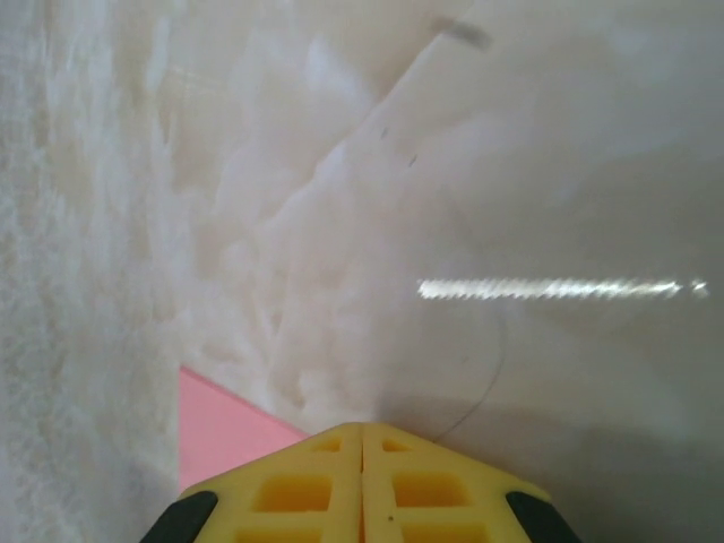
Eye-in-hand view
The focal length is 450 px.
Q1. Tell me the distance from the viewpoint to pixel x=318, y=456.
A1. 7.4 cm

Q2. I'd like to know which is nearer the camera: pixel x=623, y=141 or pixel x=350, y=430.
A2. pixel x=623, y=141

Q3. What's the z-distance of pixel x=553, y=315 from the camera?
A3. 6.9 cm

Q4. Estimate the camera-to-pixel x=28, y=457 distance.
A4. 31.7 cm

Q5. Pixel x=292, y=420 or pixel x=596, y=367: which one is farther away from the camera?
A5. pixel x=292, y=420

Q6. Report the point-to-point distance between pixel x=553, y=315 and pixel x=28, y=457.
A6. 38.7 cm

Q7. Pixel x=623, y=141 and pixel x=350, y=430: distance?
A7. 6.6 cm

